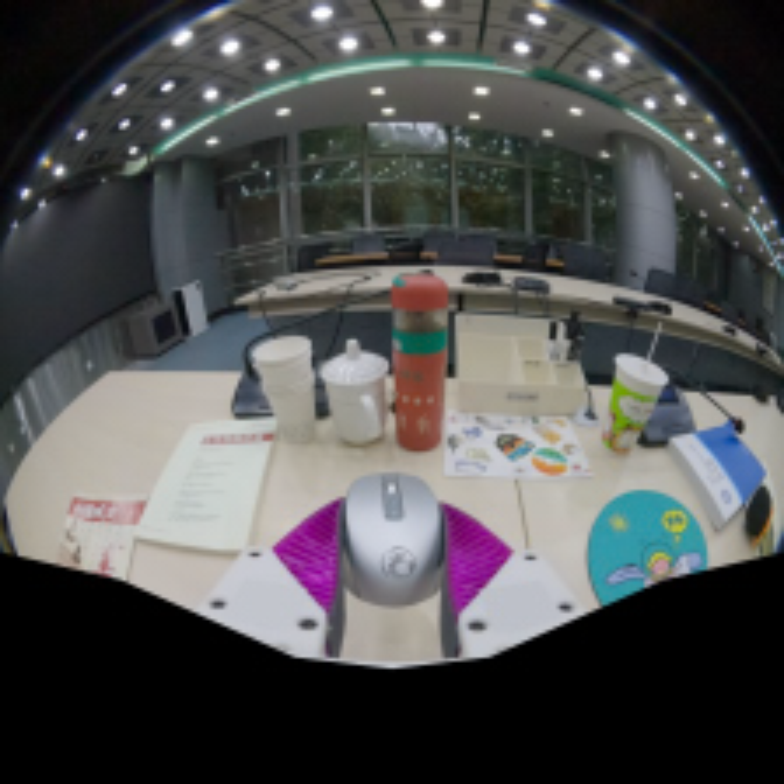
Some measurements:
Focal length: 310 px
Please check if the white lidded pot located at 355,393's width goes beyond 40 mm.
Yes

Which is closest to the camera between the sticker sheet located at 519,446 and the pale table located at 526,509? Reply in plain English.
Looking at the sticker sheet located at 519,446 and the pale table located at 526,509, the camera sits closer to the pale table.

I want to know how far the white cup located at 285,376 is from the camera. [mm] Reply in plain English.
The white cup located at 285,376 is at a depth of 377 mm.

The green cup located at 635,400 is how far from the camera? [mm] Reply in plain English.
The green cup located at 635,400 has a depth from the camera of 307 mm.

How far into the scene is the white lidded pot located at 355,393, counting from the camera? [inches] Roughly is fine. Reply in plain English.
Seen from the camera, the white lidded pot located at 355,393 lies at a depth of 15 in.

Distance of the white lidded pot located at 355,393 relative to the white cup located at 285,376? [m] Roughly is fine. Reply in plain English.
The white cup located at 285,376 and the white lidded pot located at 355,393 sit about 0.10 m from each other.

